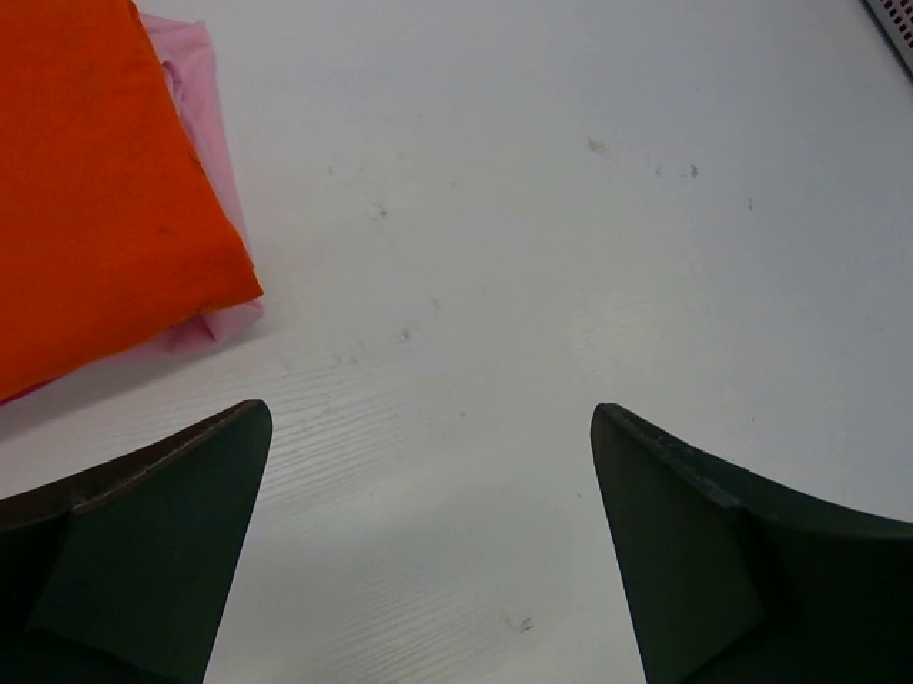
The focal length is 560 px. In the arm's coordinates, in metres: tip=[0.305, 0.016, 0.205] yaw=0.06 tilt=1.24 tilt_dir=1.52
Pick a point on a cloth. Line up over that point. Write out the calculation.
Cloth: at (121, 245)
Going straight down, the gripper lands at: (346, 486)
Offset right in the image ≈ -0.115 m
Offset up in the image ≈ 0.093 m
Image right, in the arm's axes = (cos(yaw), sin(yaw)) = (cos(0.06), sin(0.06)) = (0.998, 0.060)
Image up, in the arm's axes = (-sin(yaw), cos(yaw)) = (-0.060, 0.998)
Move = offset right × image right + offset up × image up = -0.115 × (0.998, 0.060) + 0.093 × (-0.060, 0.998) = (-0.120, 0.086) m
New position = tip + move = (0.305, 0.016) + (-0.120, 0.086) = (0.185, 0.102) m
Length of the move = √((-0.120)² + 0.086²) = 0.148 m
Already lined up (within 0.02 m)? 0.148 ≥ 0.02, so no
